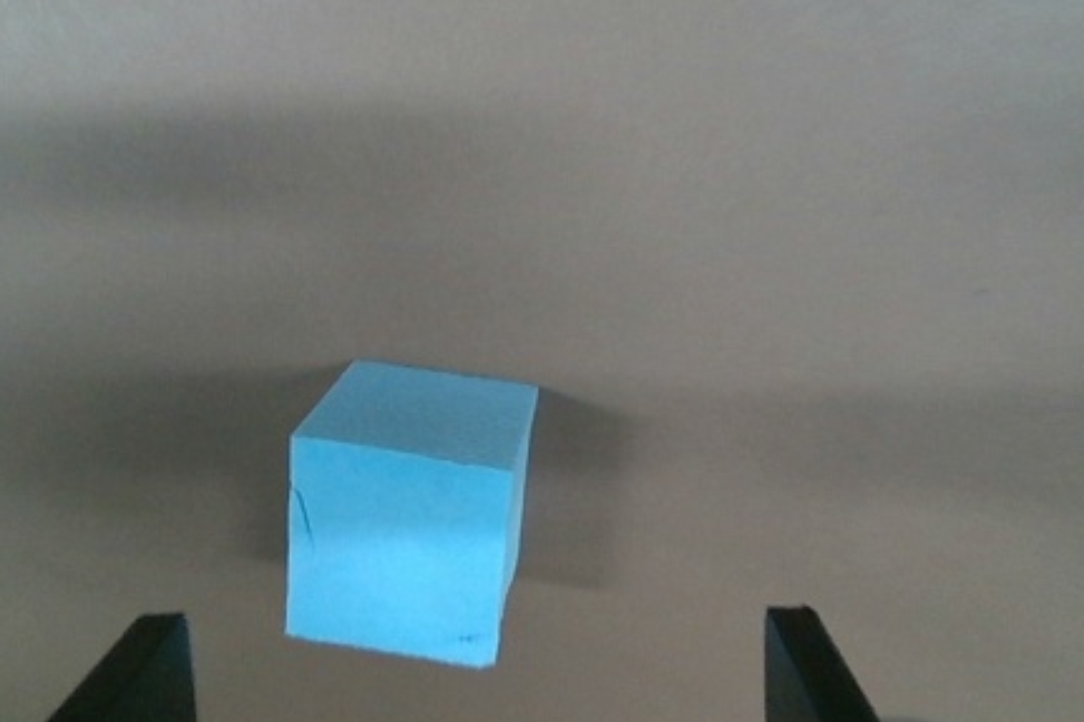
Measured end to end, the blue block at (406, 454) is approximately 82 mm.
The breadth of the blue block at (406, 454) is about 58 mm.
